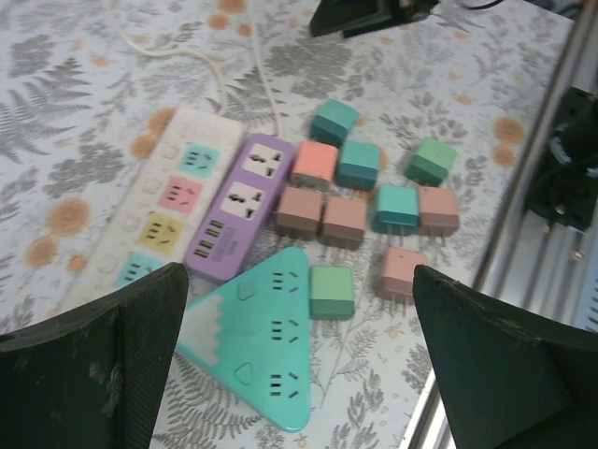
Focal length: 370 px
Taking 80 cm as the threshold, is the purple strip near x=234, y=220 beyond it from the camera?
no

Estimate depth: the surface at x=126, y=264. Use cm.
approximately 32.3 cm

Who is nearer to the camera, the surface at x=309, y=131 or the surface at x=128, y=257?
the surface at x=128, y=257

what depth is the surface at x=49, y=212 at
Use cm.
approximately 37.0 cm

Say how far the surface at x=395, y=268 is from the purple strip near x=234, y=220. Use cm.
approximately 15.7 cm

